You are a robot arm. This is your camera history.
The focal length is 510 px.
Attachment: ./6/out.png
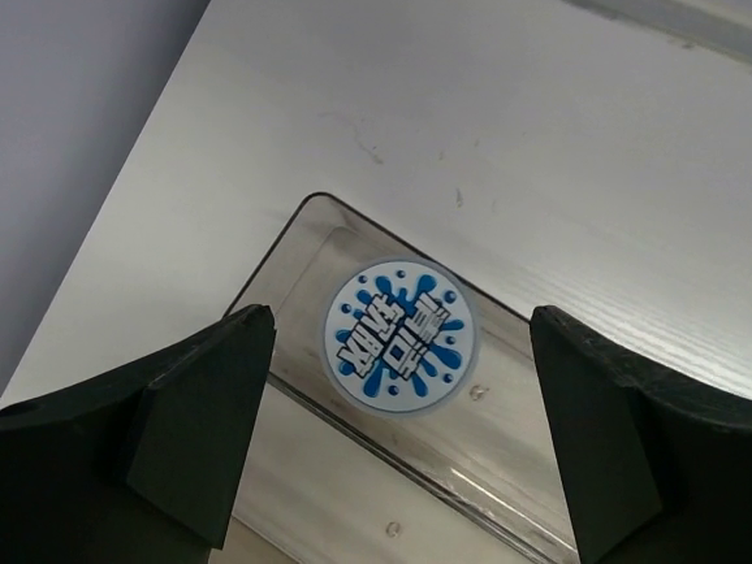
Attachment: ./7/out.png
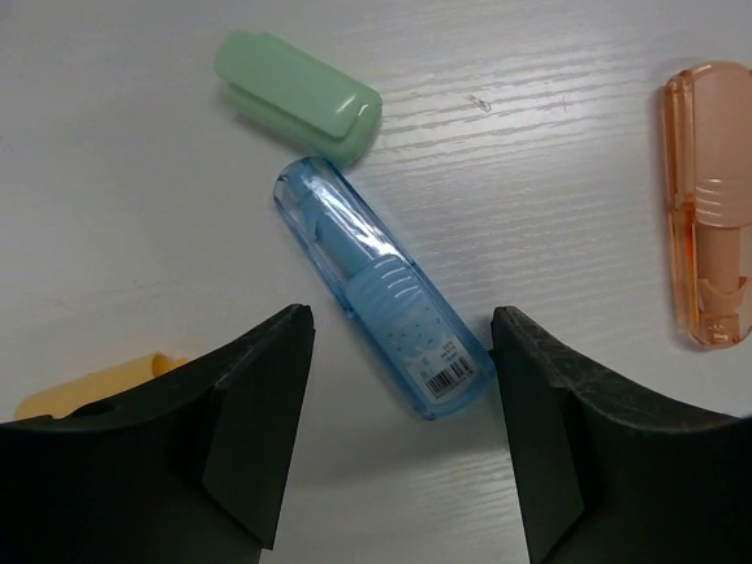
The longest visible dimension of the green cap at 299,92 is 4.8 cm.
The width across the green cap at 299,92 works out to 2.4 cm.
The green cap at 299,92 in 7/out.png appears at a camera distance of 13.8 cm.
